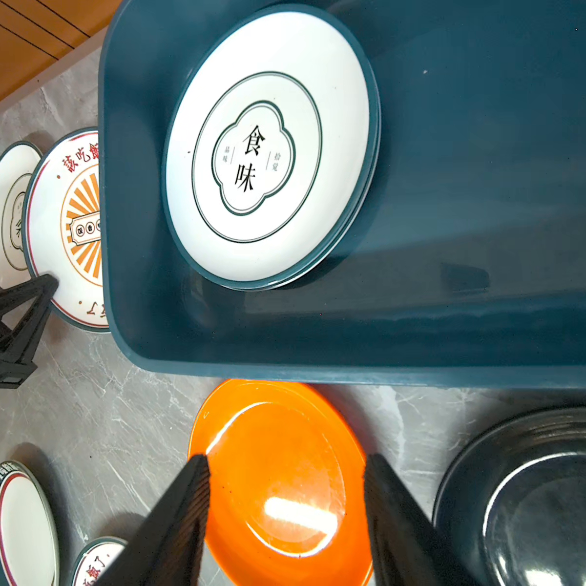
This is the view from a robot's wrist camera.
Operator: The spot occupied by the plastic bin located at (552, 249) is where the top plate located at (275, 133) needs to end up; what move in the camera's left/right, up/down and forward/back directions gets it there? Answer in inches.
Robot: 5.6 inches right / 3.1 inches down / 2.1 inches back
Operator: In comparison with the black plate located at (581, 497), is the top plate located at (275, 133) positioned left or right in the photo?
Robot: left
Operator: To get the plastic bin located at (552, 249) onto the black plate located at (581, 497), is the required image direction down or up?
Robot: down
